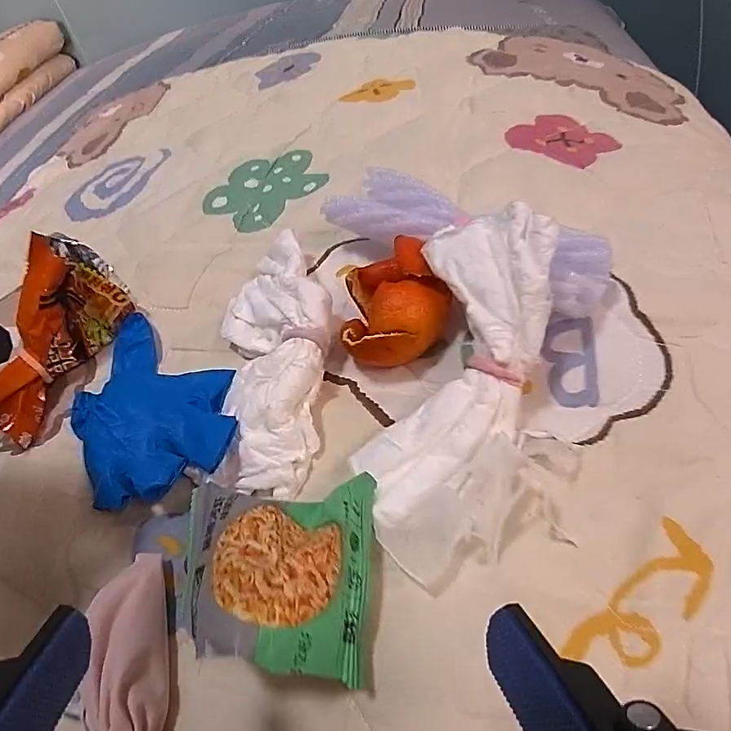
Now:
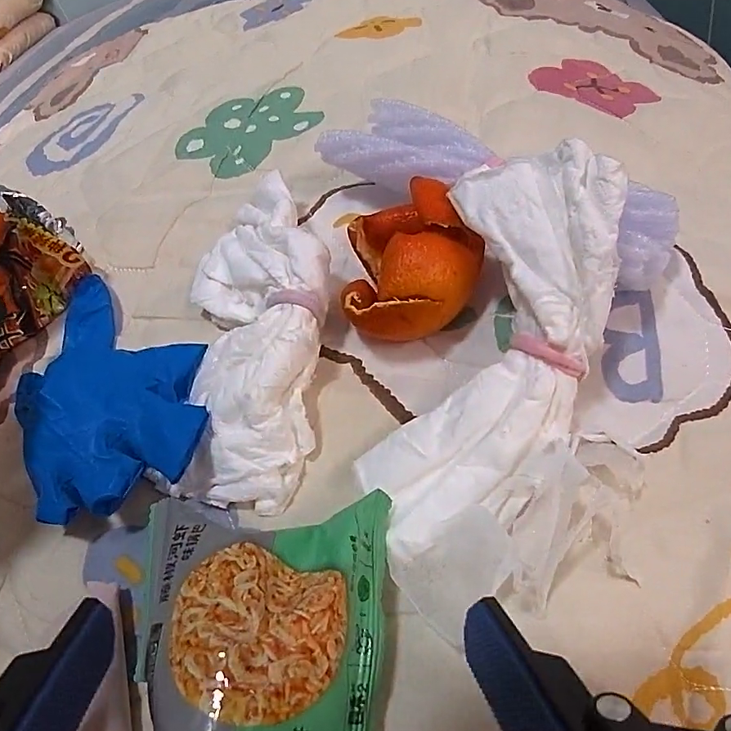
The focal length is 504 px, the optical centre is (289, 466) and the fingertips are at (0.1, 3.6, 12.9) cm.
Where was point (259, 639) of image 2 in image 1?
[278, 566]
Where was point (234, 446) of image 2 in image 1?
[257, 446]
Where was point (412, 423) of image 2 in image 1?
[393, 426]
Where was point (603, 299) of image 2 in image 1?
[536, 325]
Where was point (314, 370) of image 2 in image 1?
[319, 389]
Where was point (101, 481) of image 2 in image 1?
[151, 473]
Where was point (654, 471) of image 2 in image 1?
[589, 459]
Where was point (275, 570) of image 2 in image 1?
[288, 525]
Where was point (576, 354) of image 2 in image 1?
[517, 369]
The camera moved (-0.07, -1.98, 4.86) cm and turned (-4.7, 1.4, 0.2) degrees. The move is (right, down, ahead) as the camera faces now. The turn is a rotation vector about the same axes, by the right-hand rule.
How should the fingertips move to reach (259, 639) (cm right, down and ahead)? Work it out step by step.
Same point in image 1: (278, 566)
Lens distortion: small
With the camera's turn undone = (278, 566) rotated by (4.7, -1.4, -0.2) degrees = (266, 524)
Shift in y = 524 - 639 = -115 px
Pixels from centre = 524 - 466 = 58 px
Depth = (focal length * move down - pixels from centre * move ahead) / shift = (504 * (-1.98) - 58 * 4.86) / (-115) = (-997.92 - 281.88) / (-115) = -1279.8 / (-115) = 11.1 cm
Right of the camera: about -0.7 cm
Down from the camera: about 4.0 cm
Offset = (right, down, depth) - fingertips = (-0.7, 4.0, 11.1) - (0.1, 3.6, 12.9) = (-0.8, 0.4, -1.8) cm
Between the fingers? yes
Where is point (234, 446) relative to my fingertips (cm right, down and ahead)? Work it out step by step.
Same point in image 1: (257, 446)
Lens distortion: small
With the camera's turn undone = (257, 446) rotated by (4.7, -1.4, -0.2) degrees = (244, 404)
Shift in y = 404 - 446 = -42 px
Pixels from centre = 404 - 466 = -62 px
Depth = (focal length * move down - pixels from centre * move ahead) / shift = (504 * (-1.98) - (-62) * 4.86) / (-42) = (-997.92 - (-301.32)) / (-42) = -696.6 / (-42) = 16.6 cm
Right of the camera = (x - centre x) * depth / focal length = (234 - 289) * 16.6 / 504 = -1.8 cm
Down from the camera = (y - centre y) * depth / focal length = (446 - 466) * 16.6 / 504 = -0.7 cm
Offset = (right, down, depth) - fingertips = (-1.8, -0.7, 16.6) - (0.1, 3.6, 12.9) = (-1.9, -4.3, 3.7) cm
Between the fingers? no
